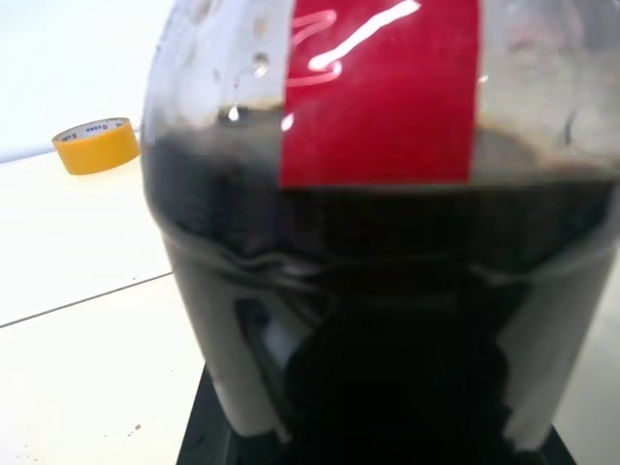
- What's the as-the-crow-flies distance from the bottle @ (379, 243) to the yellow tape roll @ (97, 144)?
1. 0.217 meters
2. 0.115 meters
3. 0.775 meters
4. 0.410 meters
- 4.
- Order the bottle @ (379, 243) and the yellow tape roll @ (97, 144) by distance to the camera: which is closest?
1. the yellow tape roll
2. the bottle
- 2.
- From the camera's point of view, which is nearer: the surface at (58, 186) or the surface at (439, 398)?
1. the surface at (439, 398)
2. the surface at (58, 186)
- 1.
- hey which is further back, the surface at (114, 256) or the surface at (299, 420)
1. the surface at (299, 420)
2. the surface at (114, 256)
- 2.
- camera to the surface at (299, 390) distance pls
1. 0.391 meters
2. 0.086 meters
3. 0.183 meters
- 2.
